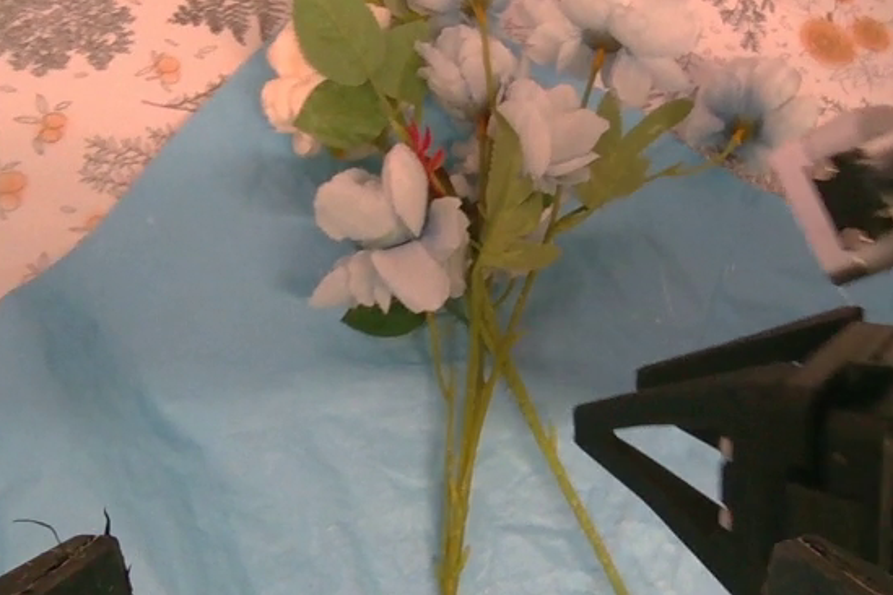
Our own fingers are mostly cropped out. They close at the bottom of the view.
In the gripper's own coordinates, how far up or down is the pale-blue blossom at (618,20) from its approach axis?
Shift 2.4 inches up.
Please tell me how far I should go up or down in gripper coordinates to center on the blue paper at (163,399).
It's 3.2 inches down.
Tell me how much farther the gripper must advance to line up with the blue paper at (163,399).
I'd say 6.9 inches.
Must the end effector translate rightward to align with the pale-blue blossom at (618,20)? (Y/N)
Y
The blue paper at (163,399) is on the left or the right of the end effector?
That's left.
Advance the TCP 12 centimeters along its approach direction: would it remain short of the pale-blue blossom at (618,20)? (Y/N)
Y
